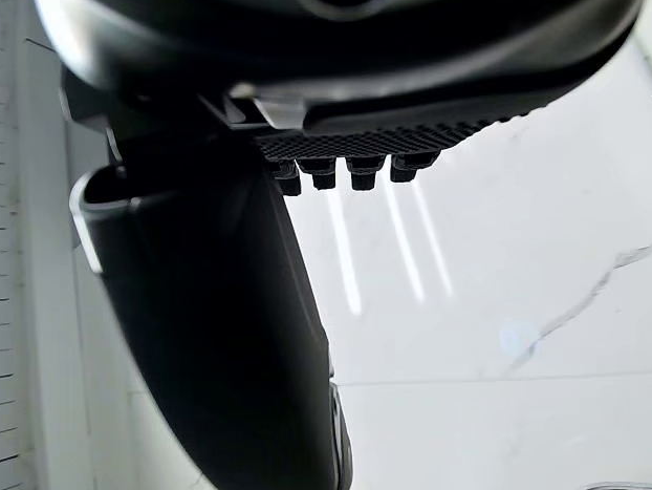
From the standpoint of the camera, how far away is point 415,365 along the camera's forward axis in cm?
59.8

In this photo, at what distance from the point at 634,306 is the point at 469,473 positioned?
0.37 meters

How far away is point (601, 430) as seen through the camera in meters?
0.43

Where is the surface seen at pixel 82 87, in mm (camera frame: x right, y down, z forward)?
(-40, -26, 53)

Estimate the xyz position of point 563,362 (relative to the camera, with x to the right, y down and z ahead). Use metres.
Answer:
(0.353, 0.175, 0.462)

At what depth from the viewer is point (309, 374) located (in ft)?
0.23

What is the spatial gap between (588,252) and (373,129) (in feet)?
1.78

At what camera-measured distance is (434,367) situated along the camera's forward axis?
0.57 meters

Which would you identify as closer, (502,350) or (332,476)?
(332,476)

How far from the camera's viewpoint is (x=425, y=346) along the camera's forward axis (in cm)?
59.0

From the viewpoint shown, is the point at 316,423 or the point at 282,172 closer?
the point at 316,423

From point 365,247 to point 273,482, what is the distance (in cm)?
63.1

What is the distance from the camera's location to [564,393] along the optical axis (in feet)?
1.50

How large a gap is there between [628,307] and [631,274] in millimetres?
46

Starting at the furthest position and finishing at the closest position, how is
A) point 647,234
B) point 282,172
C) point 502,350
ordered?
point 502,350, point 647,234, point 282,172

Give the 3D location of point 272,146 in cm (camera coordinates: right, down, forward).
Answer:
(-1.3, -2.4, 7.7)

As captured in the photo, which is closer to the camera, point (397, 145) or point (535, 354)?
point (397, 145)

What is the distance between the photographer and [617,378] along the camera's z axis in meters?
0.42

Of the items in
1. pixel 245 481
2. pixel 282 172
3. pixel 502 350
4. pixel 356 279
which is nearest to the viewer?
pixel 245 481

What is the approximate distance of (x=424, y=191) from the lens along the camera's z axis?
618mm

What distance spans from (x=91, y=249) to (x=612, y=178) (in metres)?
0.60

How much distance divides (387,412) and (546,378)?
11.56 inches

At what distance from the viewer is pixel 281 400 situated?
2.49 inches
